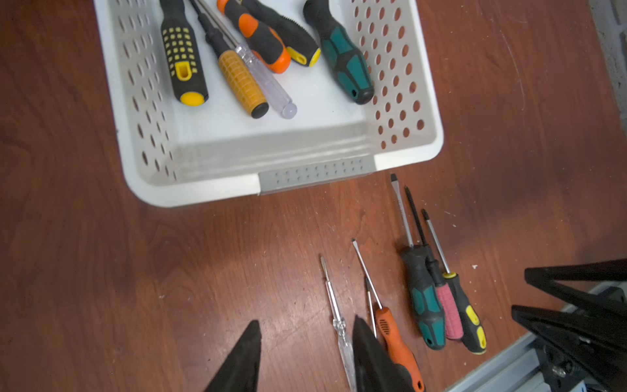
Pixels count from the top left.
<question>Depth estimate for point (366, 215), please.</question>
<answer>0.239 m</answer>
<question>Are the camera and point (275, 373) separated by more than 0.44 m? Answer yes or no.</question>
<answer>no</answer>
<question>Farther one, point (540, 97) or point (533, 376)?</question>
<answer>point (540, 97)</answer>
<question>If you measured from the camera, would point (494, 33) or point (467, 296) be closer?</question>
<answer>point (467, 296)</answer>
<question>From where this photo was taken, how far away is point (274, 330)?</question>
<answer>0.204 m</answer>
